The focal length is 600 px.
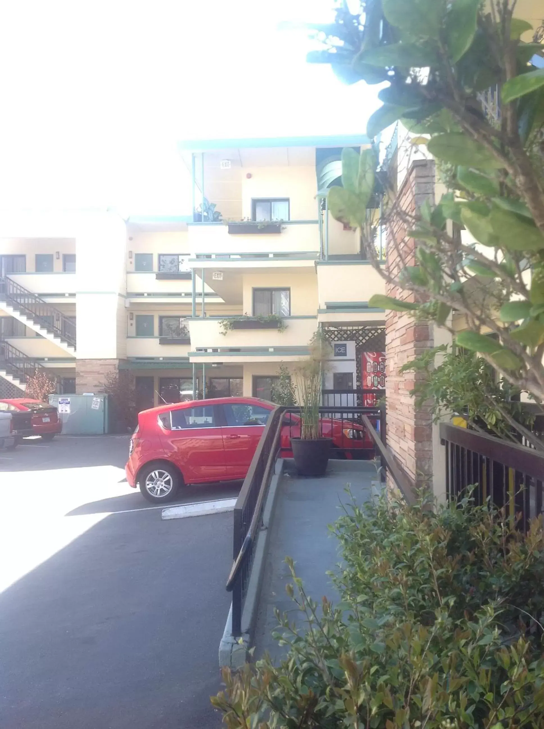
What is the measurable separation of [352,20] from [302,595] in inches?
65.0

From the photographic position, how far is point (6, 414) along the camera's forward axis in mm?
18375

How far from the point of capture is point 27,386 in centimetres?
2492

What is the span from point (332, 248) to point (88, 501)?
1081 centimetres

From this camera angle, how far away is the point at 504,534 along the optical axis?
273 cm

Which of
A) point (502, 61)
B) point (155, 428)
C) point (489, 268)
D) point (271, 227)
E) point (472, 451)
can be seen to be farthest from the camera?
point (271, 227)

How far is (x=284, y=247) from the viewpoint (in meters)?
18.6

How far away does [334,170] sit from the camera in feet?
19.3

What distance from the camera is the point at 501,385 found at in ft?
10.2

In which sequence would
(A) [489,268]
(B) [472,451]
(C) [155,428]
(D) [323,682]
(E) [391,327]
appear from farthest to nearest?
(C) [155,428] → (E) [391,327] → (B) [472,451] → (D) [323,682] → (A) [489,268]

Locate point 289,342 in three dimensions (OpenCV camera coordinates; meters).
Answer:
(0.54, -0.68, 18.64)

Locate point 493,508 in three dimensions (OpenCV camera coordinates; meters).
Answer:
(1.15, 0.75, 3.12)

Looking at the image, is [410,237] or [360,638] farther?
[360,638]

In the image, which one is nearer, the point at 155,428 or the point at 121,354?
the point at 155,428

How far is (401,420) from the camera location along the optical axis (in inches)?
194

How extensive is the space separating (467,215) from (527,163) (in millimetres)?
135

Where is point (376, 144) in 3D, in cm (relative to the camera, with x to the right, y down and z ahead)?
(27, -58, 158)

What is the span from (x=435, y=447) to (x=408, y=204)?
1.78 meters

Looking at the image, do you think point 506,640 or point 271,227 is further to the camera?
point 271,227

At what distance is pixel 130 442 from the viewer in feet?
34.4

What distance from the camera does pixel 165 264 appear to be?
26953mm

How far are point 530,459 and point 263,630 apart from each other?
2.25 metres

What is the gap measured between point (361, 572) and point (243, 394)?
18.9 m
